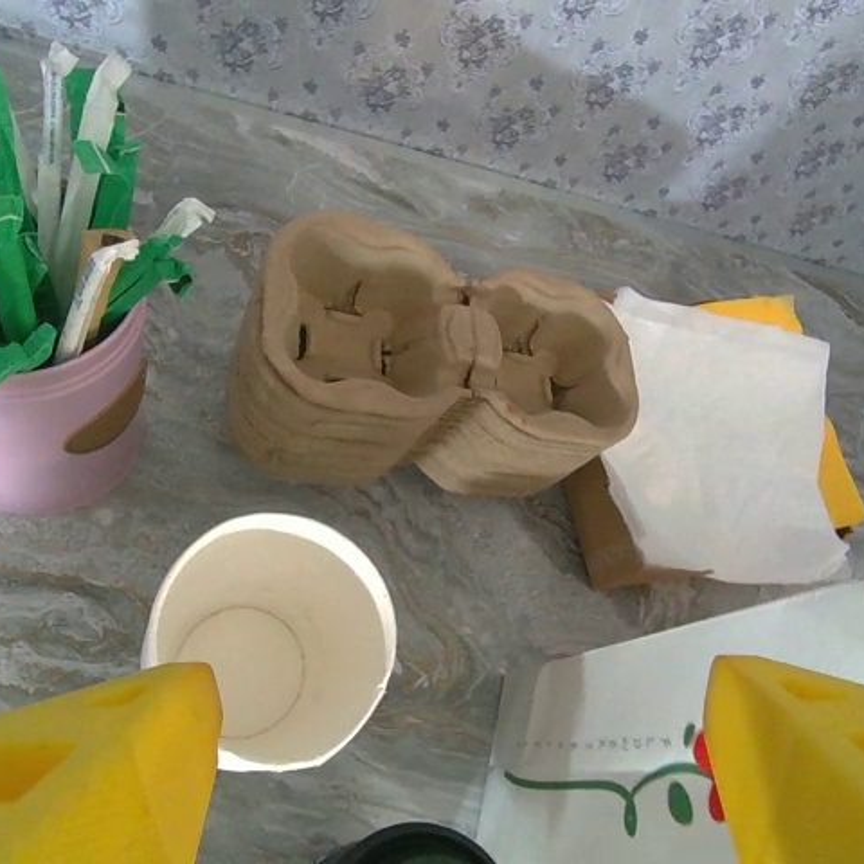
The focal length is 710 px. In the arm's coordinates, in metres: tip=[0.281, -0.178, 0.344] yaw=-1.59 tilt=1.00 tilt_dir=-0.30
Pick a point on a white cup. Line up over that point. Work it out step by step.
White cup: at (274, 602)
Going straight down, the gripper lands at: (259, 768)
Gap right in the image ≈ 0.010 m
Gap up in the image ≈ 0.078 m
Image right, in the arm's axes = (cos(yaw), sin(yaw)) = (cos(-1.59), sin(-1.59)) = (-0.019, -1.000)
Image up, in the arm's axes = (-sin(yaw), cos(yaw)) = (1.000, -0.019)
Move = gap right · image right + gap up · image up = 0.010 · (-0.019, -1.000) + 0.078 · (1.000, -0.019) = (0.078, -0.011) m
Goal = tip + move = (0.281, -0.178) + (0.078, -0.011) = (0.359, -0.189) m
Length of the move = √(0.078² + (-0.011)²) = 0.079 m
Already lined up (within 0.02 m)? 0.079 ≥ 0.02, so no
